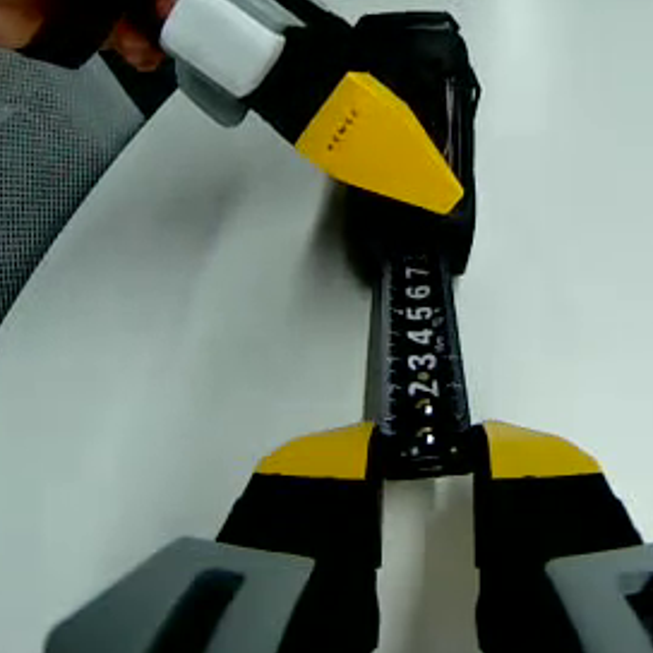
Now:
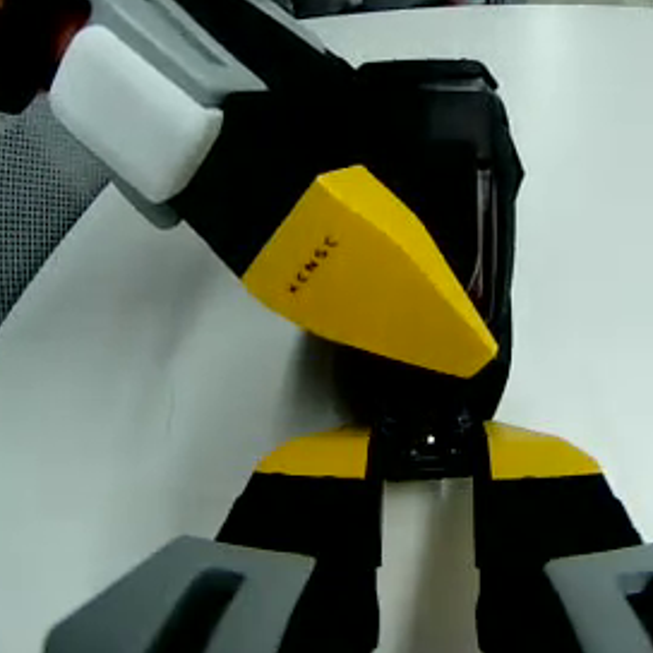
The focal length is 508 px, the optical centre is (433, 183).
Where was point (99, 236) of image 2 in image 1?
[123, 189]
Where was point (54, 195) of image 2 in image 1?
[73, 160]
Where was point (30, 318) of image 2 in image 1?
[64, 259]
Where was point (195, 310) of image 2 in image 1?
[218, 237]
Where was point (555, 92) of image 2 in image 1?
[520, 58]
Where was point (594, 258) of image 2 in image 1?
[550, 182]
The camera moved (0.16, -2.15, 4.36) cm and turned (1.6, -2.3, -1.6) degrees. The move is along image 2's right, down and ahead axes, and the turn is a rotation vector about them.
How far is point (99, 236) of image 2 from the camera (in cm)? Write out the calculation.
Same point in image 1: (123, 189)
Lens distortion: too large to triangulate
Estimated depth ≈ 22.0 cm
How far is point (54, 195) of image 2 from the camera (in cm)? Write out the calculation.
Same point in image 1: (73, 160)
Lens distortion: too large to triangulate
Estimated depth ≈ 23.9 cm
